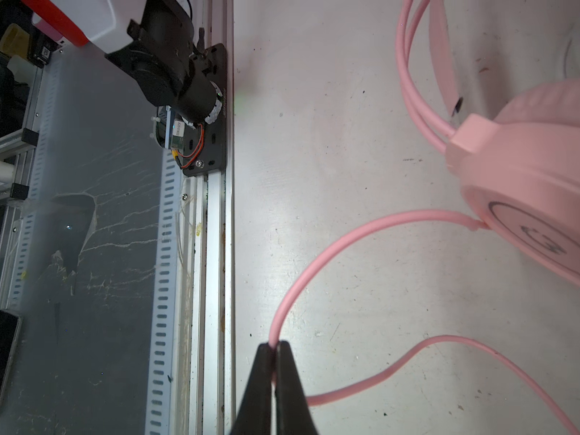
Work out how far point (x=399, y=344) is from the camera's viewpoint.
Around 0.241 m
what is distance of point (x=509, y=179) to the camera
Around 0.108 m
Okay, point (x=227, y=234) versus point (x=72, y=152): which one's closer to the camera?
Point (x=227, y=234)
